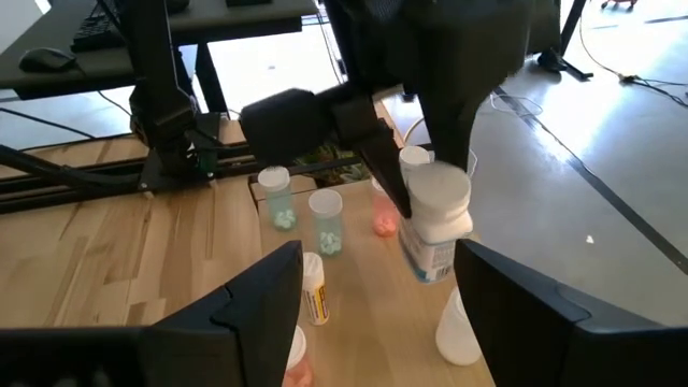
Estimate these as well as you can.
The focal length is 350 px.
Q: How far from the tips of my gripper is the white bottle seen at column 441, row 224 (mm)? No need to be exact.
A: 113mm
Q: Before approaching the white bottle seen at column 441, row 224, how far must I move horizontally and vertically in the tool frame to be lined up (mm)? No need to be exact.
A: right 44mm and down 36mm
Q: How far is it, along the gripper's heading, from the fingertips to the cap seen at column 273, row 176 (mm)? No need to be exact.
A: 191mm
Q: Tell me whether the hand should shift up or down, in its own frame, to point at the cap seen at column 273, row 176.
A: down
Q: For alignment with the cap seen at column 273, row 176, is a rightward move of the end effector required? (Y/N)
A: N
